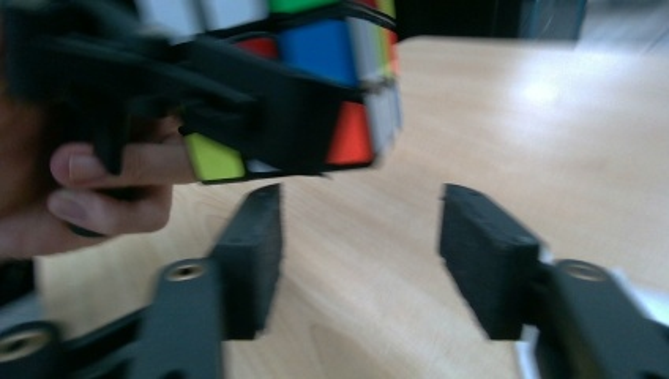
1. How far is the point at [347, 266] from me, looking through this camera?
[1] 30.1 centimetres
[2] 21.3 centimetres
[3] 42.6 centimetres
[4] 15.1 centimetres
2
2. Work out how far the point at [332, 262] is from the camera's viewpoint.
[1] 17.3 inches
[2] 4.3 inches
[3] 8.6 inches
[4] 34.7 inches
3
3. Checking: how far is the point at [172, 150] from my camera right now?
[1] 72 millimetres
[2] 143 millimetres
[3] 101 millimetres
2
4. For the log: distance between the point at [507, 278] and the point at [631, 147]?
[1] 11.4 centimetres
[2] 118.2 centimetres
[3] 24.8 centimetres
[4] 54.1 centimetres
3
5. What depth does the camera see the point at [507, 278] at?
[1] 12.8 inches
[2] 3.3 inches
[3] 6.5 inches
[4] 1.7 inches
2
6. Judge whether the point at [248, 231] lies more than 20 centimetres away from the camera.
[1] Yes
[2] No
2
